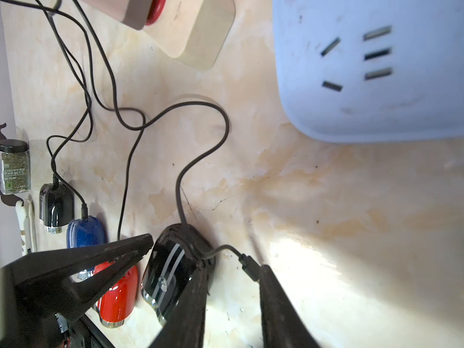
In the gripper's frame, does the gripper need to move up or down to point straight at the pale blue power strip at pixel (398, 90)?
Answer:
Up.
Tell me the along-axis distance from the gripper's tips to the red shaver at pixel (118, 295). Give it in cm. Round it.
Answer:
7 cm.
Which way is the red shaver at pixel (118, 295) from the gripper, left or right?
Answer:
Left.
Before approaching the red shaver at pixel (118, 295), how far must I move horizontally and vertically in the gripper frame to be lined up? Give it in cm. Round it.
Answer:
Left by 12 cm and down by 12 cm.
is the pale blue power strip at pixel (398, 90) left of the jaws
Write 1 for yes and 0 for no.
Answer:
0
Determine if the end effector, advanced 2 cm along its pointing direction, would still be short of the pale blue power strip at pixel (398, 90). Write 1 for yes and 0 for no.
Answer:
0
